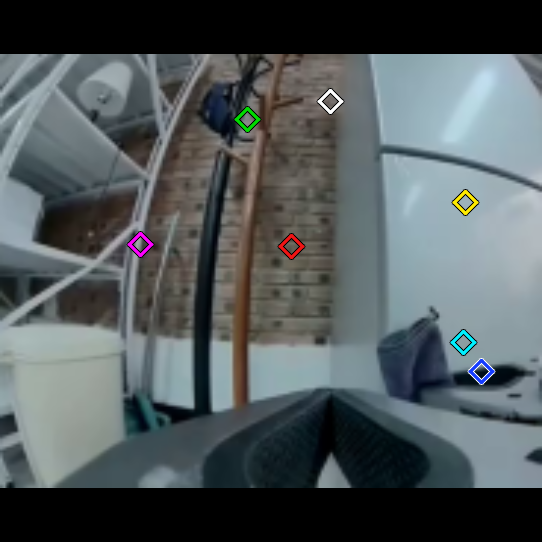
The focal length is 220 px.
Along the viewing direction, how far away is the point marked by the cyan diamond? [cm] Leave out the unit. 17.4
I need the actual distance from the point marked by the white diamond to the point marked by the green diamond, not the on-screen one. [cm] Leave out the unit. 44.0
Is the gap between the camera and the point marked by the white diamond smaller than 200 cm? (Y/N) Y
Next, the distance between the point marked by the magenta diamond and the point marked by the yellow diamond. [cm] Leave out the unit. 107.0
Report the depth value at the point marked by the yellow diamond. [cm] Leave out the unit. 19.6
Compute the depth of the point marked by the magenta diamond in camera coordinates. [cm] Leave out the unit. 92.4
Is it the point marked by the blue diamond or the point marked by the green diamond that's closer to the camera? point marked by the blue diamond
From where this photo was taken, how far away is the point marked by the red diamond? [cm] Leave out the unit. 86.5
